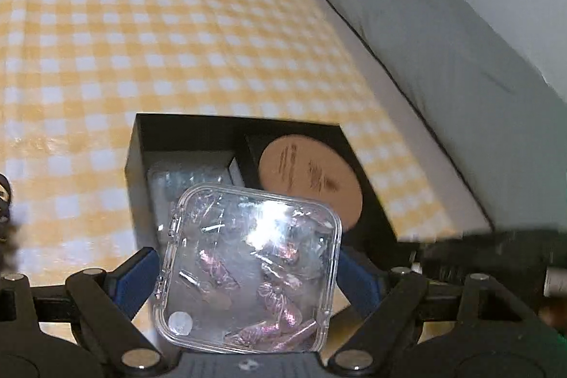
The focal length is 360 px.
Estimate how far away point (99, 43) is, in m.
0.356
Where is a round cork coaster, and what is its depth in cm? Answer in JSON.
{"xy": [295, 164], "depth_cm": 29.7}
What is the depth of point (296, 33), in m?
0.537
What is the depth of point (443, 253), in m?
0.214
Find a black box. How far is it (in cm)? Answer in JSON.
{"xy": [244, 138], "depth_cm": 30.9}
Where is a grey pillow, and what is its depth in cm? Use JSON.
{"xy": [504, 127], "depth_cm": 49.6}
